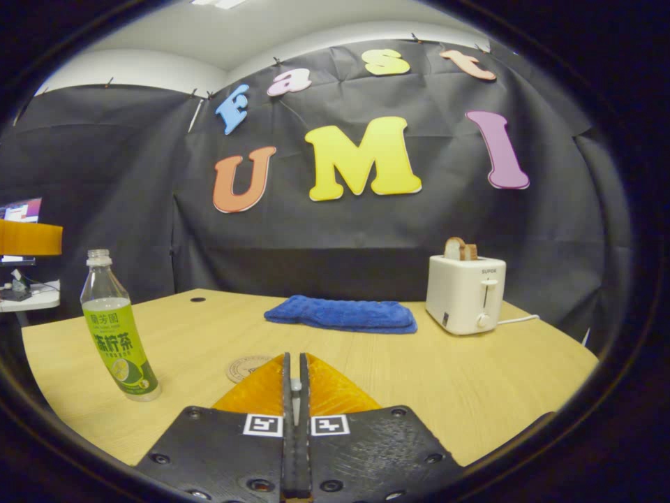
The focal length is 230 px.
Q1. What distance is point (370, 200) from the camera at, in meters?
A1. 0.63 meters.

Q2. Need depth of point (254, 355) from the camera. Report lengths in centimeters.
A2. 32 centimeters.

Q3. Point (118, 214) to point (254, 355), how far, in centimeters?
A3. 100 centimeters.

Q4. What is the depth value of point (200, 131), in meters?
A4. 0.93 meters.

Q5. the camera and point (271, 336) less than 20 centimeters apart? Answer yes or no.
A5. No.

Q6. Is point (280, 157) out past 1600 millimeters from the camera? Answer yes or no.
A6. No.

